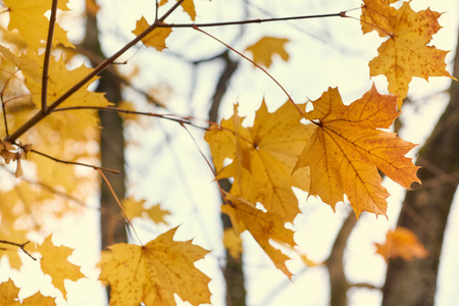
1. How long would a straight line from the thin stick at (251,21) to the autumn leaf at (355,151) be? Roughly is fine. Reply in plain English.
roughly 150 millimetres
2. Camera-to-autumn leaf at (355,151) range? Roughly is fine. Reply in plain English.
Close to 575 millimetres.
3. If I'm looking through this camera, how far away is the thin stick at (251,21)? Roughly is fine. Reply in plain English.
Depth: 546 millimetres.
